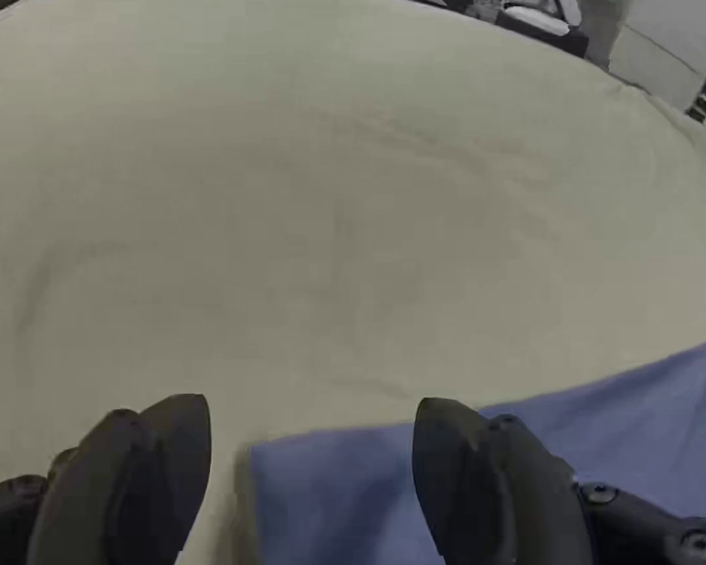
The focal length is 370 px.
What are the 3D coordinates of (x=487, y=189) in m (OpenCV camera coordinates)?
(0.096, -0.064, 0.250)

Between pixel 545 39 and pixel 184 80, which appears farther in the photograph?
pixel 545 39

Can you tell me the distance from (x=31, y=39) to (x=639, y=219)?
0.77m

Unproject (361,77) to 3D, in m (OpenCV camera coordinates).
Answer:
(0.012, -0.196, 0.326)

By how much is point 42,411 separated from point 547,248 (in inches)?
11.16

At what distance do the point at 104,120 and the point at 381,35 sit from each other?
37.3cm

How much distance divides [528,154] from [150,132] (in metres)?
0.31

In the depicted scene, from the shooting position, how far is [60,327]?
0.13 metres

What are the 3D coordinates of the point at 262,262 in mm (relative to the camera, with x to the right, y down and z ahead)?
(-43, -9, 175)

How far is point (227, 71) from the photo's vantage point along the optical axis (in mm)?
291

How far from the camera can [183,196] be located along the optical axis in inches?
7.47

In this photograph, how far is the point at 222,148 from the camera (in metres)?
0.22

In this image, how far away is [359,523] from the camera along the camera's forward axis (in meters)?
0.12

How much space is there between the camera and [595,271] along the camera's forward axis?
0.22 metres

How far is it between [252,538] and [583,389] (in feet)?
0.53

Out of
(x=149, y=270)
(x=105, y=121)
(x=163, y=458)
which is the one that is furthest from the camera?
(x=105, y=121)

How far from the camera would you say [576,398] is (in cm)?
15.7

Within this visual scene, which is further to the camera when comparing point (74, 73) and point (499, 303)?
point (74, 73)

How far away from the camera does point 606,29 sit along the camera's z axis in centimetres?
212.4

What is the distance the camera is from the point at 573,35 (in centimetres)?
198.8

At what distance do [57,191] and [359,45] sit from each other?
370mm

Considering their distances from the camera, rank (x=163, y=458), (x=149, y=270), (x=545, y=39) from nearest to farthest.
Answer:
(x=163, y=458) < (x=149, y=270) < (x=545, y=39)
